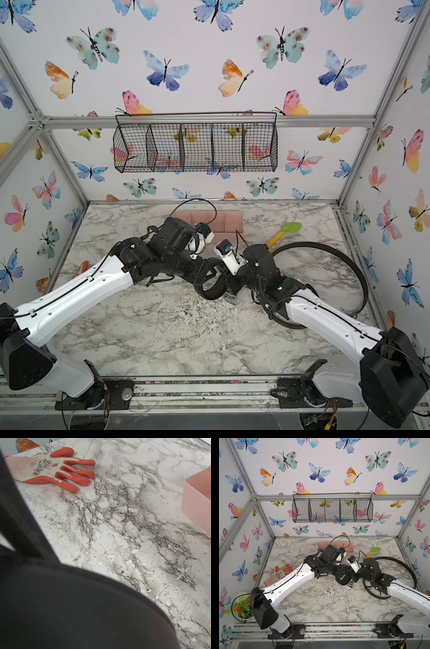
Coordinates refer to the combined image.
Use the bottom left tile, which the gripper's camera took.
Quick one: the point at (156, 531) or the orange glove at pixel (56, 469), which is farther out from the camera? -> The orange glove at pixel (56, 469).
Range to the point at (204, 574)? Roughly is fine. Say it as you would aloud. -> Twenty-nine centimetres.
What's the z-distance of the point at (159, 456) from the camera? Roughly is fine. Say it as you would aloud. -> Fifty centimetres.
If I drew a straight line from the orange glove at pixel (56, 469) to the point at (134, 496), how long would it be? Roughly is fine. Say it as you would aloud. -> Nineteen centimetres.
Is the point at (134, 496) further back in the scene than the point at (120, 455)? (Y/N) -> N.
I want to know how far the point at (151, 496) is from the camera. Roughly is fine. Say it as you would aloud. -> Forty-two centimetres.
